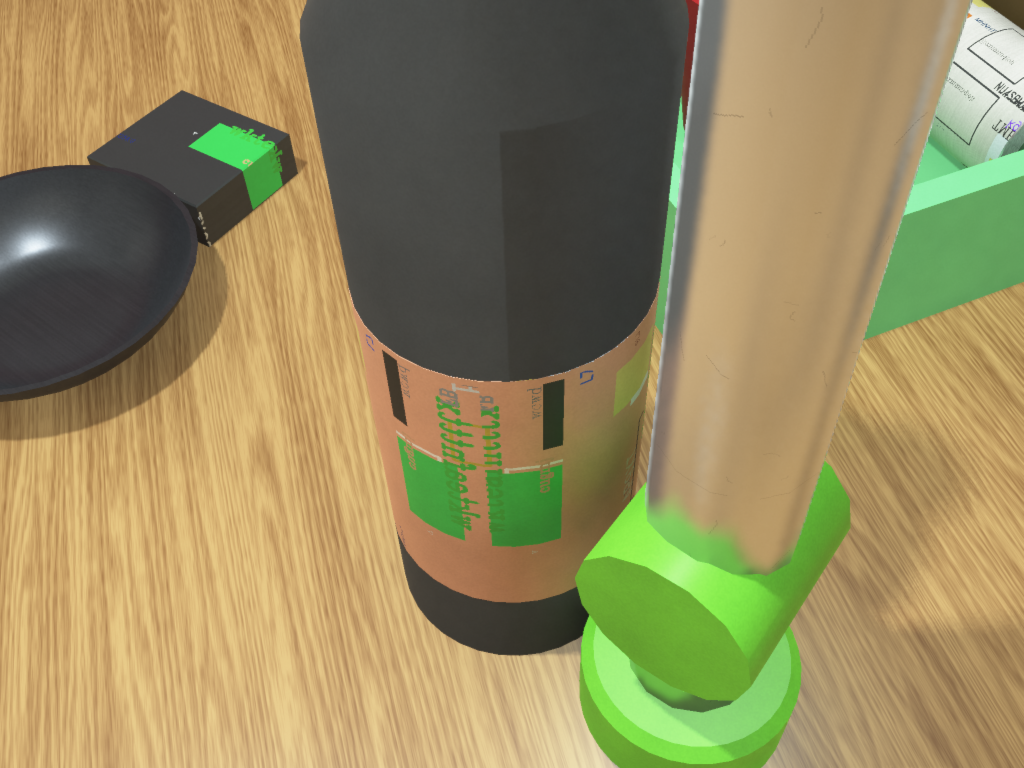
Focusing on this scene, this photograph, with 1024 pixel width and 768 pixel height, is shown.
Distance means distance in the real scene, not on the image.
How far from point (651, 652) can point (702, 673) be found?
0.056ft

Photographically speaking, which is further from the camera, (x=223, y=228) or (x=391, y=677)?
(x=223, y=228)

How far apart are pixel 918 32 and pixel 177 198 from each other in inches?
16.37

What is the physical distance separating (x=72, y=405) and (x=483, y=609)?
226 mm

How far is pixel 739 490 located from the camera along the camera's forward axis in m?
0.243

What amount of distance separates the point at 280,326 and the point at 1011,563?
0.331 metres

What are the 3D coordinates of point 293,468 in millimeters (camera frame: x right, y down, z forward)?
(-92, 36, 445)

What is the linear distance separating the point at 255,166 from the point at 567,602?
0.977ft

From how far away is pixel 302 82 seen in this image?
2.068ft

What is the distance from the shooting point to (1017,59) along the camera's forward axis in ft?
1.672

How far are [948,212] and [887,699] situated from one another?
201 millimetres

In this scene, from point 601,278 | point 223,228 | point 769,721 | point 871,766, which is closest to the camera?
point 601,278

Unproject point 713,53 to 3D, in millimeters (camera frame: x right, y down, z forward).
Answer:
(33, -54, 173)

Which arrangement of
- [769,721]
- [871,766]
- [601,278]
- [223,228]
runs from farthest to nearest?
[223,228] > [871,766] > [769,721] > [601,278]

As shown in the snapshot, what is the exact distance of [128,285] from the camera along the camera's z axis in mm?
514

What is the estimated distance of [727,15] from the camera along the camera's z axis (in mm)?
165

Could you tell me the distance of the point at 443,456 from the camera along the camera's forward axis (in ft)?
0.985

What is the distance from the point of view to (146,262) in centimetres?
51.6

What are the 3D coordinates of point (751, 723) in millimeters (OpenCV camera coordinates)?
(76, 107, 333)

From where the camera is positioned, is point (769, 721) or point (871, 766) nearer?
point (769, 721)

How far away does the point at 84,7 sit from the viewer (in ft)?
2.271

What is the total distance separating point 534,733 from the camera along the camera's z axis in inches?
14.50
